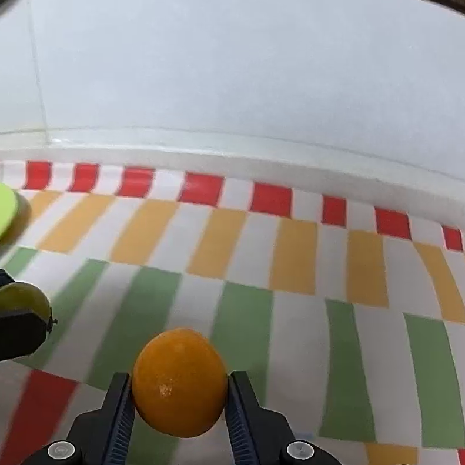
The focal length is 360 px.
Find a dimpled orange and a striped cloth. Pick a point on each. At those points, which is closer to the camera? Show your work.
Dimpled orange: pixel (179, 375), depth ≈ 10.7 cm
Striped cloth: pixel (374, 325), depth ≈ 23.9 cm
Depths: 10.7 < 23.9
Closer to the camera: dimpled orange
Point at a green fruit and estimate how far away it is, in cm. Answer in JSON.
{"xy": [19, 295], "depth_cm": 13.3}
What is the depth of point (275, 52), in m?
0.288
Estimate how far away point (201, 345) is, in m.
0.115
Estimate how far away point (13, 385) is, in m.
0.207
